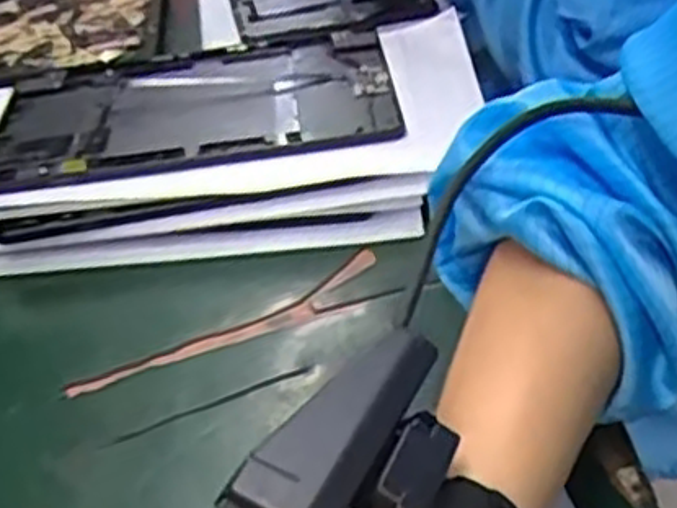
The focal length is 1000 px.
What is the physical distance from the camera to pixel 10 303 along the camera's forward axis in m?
0.537

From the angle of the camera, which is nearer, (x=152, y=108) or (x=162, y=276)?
(x=162, y=276)

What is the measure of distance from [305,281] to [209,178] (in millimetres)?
81

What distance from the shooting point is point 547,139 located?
1.145ft

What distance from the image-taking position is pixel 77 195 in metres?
0.544

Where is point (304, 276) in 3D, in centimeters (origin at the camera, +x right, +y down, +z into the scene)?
(-1.7, 1.2, 50.8)

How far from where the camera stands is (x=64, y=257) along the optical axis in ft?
1.761

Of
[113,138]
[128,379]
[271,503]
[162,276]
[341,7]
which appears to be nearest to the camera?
[271,503]

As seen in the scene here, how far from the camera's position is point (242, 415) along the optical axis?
0.421 m

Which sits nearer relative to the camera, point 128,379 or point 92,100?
point 128,379

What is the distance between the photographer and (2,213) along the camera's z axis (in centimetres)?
54.0

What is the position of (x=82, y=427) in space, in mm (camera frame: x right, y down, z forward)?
(-108, 74, 429)

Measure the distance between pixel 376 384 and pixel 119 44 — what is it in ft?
1.861

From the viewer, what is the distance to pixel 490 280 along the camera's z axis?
0.350 m

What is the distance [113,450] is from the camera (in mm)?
415

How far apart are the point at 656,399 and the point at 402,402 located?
126mm

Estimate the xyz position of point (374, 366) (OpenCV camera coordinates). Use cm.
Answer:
(1.0, 3.2, 27.9)

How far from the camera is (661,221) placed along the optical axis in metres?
0.318

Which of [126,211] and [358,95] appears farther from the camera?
[358,95]

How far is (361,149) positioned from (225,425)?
7.49 inches

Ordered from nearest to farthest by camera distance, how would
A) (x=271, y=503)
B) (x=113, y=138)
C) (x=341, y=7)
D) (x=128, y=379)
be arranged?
(x=271, y=503), (x=128, y=379), (x=113, y=138), (x=341, y=7)

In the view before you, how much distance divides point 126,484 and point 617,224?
0.216 metres

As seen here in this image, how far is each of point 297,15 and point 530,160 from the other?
0.525 meters
